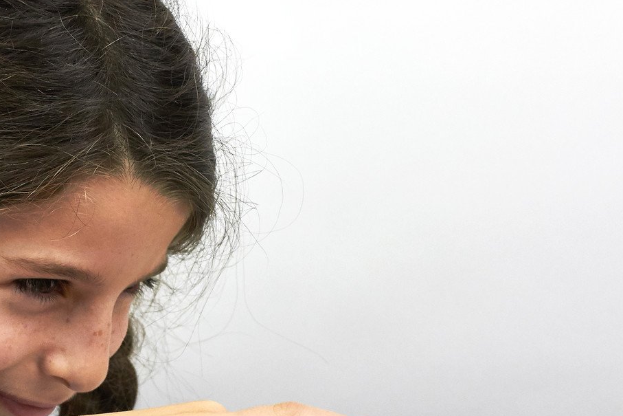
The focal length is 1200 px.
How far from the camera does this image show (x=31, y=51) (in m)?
0.82

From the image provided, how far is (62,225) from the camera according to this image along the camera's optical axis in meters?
0.80

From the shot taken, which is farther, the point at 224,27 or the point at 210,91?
the point at 224,27

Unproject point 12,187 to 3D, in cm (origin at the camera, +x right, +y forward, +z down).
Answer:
(-20, 79, -1)

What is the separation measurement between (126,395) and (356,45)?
60 centimetres

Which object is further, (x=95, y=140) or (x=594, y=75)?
(x=594, y=75)

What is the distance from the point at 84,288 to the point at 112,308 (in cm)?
4

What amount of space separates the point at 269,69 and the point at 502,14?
0.30 metres

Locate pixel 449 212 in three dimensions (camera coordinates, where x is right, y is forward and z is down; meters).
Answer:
(0.18, 1.57, 0.01)

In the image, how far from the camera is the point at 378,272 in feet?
5.12

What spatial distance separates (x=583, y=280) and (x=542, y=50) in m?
0.30

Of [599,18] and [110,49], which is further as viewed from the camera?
[599,18]

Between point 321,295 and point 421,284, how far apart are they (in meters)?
0.13

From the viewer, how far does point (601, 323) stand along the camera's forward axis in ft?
5.23

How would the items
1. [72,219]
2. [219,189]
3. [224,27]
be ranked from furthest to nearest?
[224,27], [219,189], [72,219]

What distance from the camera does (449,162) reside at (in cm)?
156

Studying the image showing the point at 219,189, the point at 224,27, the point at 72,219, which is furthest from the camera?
the point at 224,27

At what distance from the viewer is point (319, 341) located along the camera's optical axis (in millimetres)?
1560

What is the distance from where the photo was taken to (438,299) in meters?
1.57

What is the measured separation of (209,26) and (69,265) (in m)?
0.69

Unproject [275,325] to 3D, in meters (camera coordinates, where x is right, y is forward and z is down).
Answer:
(-0.05, 1.56, 0.15)

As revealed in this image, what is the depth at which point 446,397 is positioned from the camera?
1.57 meters

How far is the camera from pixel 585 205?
1.58 meters
